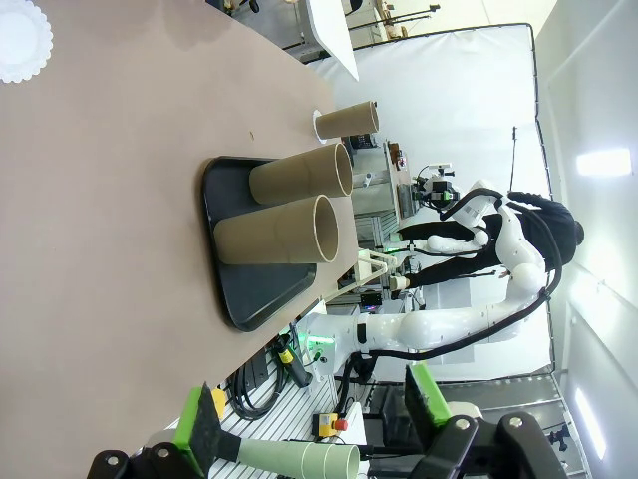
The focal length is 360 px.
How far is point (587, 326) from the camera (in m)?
2.758
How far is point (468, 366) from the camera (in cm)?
318.6
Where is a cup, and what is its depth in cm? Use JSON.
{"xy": [297, 232], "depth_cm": 41.4}
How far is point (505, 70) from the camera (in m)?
2.439
